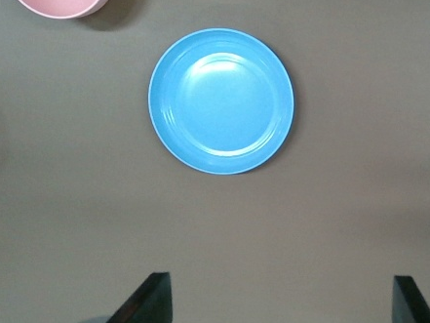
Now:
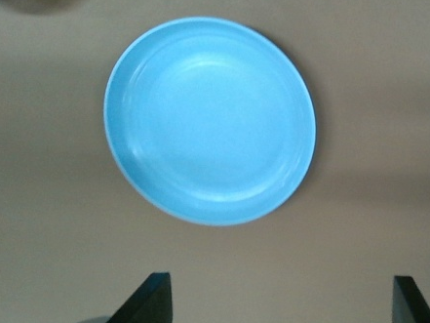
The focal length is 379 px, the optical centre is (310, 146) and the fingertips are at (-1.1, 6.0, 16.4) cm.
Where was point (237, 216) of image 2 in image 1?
[235, 167]
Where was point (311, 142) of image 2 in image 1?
[291, 113]
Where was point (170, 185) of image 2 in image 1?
[189, 144]
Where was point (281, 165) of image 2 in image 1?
[269, 128]
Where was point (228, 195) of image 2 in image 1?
[230, 152]
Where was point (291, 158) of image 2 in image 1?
[276, 123]
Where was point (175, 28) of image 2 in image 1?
[201, 36]
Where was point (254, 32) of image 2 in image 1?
[254, 38]
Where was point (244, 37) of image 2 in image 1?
[246, 42]
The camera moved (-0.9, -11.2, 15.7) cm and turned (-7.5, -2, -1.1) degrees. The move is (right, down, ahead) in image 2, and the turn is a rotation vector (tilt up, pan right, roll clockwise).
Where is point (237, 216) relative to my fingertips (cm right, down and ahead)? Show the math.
Match in image 1: (235, 167)
Lens distortion: small
Without the rotation = (235, 167) rotated by (7.5, 2, 1.1) degrees = (249, 116)
Parallax in y = 116 - 216 = -100 px
Pixels from centre = 116 - 146 = -30 px
Depth = (focal length × move down - pixels from centre × move ahead) / parallax = (379 × (-11.2) - (-30) × 15.7) / (-100) = (-4244.8 - (-471)) / (-100) = -3773.8 / (-100) = 37.7 cm
Right of the camera = (x - centre x) × depth / focal length = (237 - 310) × 37.7 / 379 = -7.3 cm
Down from the camera = (y - centre y) × depth / focal length = (216 - 146) × 37.7 / 379 = 7.0 cm
From the fingertips = (right, down, depth) - fingertips = (-7.3, 7.0, 37.7) - (-1.1, 6.0, 16.4) = (-6.2, 1.0, 21.3) cm
Between the fingers? no
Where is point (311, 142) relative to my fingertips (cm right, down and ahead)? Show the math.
Match in image 1: (291, 113)
Lens distortion: small
Without the rotation = (291, 113) rotated by (7.5, 2, 1.1) degrees = (305, 62)
Parallax in y = 62 - 142 = -80 px
Pixels from centre = 62 - 146 = -84 px
Depth = (focal length × move down - pixels from centre × move ahead) / parallax = (379 × (-11.2) - (-84) × 15.7) / (-80) = (-4244.8 - (-1318.8)) / (-80) = -2926 / (-80) = 36.6 cm
Right of the camera = (x - centre x) × depth / focal length = (311 - 310) × 36.6 / 379 = 0.1 cm
Down from the camera = (y - centre y) × depth / focal length = (142 - 146) × 36.6 / 379 = -0.4 cm
From the fingertips = (right, down, depth) - fingertips = (0.1, -0.4, 36.6) - (-1.1, 6.0, 16.4) = (1.2, -6.4, 20.2) cm
Between the fingers? no
